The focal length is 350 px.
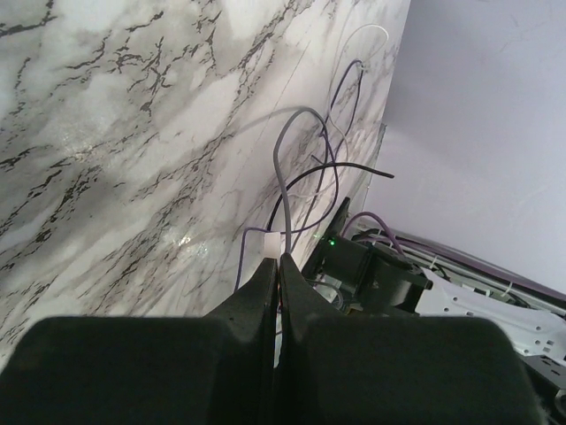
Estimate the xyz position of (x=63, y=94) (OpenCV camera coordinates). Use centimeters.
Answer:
(-6.1, -3.3, 9.5)

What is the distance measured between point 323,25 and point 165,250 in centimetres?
18.2

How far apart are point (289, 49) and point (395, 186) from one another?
613mm

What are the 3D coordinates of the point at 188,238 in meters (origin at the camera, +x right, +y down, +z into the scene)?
(-0.049, 0.013, 0.182)

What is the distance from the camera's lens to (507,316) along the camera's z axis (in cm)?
44.8

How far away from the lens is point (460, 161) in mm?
660

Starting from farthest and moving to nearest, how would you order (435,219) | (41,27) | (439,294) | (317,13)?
(435,219) > (439,294) > (317,13) > (41,27)

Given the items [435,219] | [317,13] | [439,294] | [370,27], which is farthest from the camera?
[435,219]

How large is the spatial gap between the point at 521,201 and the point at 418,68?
1.061ft

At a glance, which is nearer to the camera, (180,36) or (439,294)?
(180,36)

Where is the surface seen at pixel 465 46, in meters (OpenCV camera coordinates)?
(0.287, -0.262, 0.537)

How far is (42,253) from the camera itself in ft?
0.353

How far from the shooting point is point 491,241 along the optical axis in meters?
0.741

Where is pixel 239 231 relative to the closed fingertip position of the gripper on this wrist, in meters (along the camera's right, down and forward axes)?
(-0.023, -0.006, 0.086)

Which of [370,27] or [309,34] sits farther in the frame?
[370,27]

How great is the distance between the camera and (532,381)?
0.865ft

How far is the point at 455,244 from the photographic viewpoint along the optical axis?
78.8cm

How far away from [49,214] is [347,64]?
0.282m

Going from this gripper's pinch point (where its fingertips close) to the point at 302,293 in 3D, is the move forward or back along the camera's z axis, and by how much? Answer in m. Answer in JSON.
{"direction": "back", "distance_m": 0.054}

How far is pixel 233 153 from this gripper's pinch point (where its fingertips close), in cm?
6.9

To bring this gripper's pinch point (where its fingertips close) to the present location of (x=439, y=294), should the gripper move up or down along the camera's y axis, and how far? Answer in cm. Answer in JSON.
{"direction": "down", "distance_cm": 8.8}

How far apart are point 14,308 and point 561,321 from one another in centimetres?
59.1

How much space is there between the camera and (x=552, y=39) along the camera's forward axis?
48.8 centimetres

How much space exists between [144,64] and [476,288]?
2.883 feet

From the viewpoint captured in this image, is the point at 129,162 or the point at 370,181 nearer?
the point at 129,162

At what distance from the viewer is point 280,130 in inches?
9.34

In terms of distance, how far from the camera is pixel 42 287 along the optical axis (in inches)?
4.40
